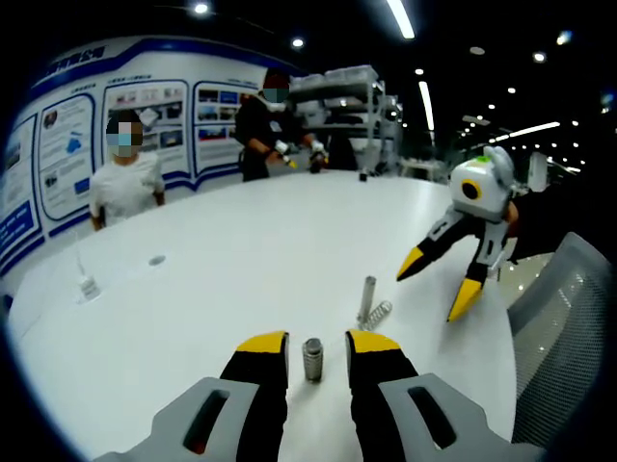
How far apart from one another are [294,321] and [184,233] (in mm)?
409

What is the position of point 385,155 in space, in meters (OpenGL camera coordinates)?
(1.105, 1.235, -2.810)

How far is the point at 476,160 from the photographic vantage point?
17.3 cm

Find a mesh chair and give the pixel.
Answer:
(570, 336)

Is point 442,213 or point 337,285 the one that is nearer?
point 337,285

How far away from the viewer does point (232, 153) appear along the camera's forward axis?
2180 mm

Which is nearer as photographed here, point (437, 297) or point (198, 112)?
point (437, 297)

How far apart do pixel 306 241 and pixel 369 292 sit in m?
0.23

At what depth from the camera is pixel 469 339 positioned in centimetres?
16.6

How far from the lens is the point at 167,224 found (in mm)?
526

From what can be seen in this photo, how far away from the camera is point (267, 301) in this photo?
251 millimetres

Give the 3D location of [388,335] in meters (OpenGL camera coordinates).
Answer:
(0.084, -0.109, -0.196)

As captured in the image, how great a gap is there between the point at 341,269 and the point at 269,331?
16.0cm

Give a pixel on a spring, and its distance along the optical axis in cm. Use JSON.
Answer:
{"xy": [312, 358], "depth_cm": 13.1}

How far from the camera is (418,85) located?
3.14 meters

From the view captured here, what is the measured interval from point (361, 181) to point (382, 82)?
200.4cm

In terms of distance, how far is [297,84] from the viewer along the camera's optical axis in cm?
222.6

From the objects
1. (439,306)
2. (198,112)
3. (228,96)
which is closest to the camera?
(439,306)

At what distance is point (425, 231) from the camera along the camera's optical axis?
1.518 feet
